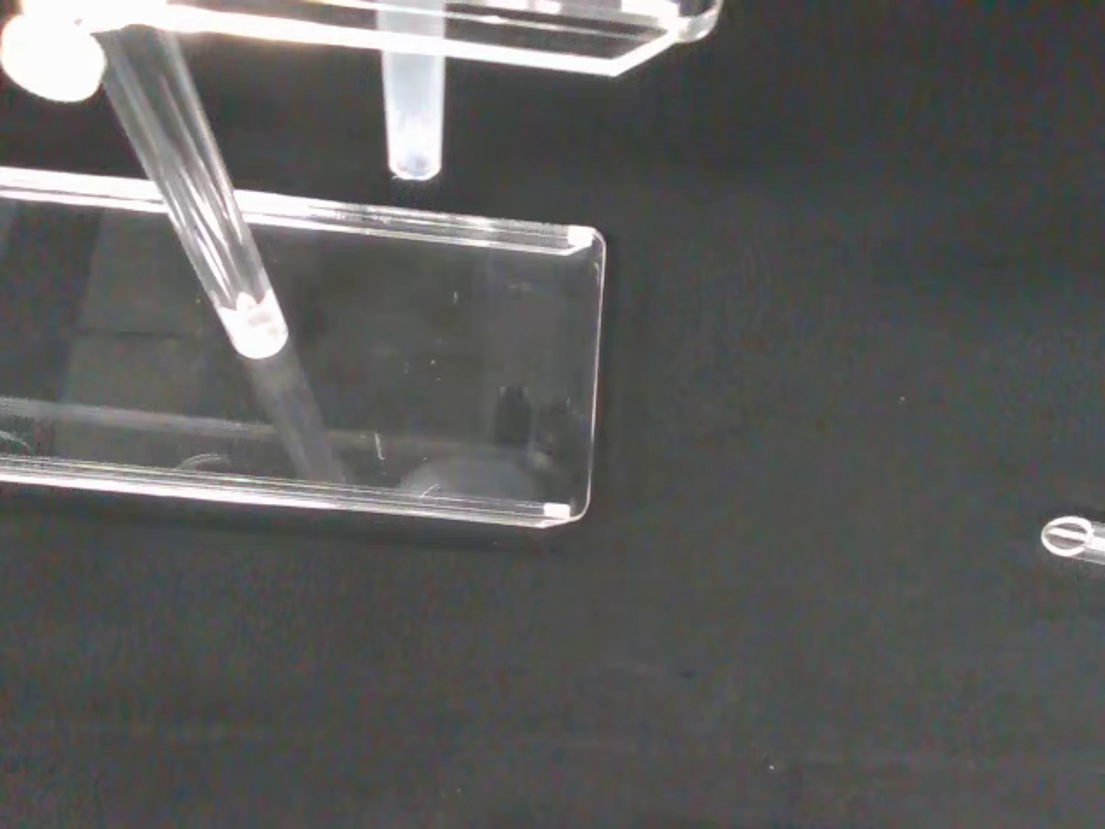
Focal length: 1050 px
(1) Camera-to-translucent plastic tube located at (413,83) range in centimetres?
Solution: 18 cm.
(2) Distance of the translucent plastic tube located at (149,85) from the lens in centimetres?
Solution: 20 cm.
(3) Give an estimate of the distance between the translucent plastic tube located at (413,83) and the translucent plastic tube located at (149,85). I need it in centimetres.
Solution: 5 cm.
